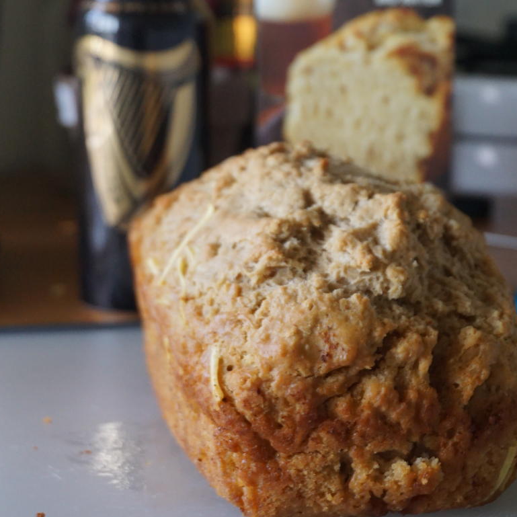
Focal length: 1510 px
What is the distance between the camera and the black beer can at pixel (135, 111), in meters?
I'd say 0.686 m.
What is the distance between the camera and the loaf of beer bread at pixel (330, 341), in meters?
I'd say 0.502 m.
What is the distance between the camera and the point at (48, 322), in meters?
I'd say 0.686 m.
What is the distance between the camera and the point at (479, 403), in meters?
I'd say 0.515 m.
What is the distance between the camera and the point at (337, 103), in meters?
I'd say 0.735 m.
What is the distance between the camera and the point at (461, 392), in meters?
I'd say 0.510 m.
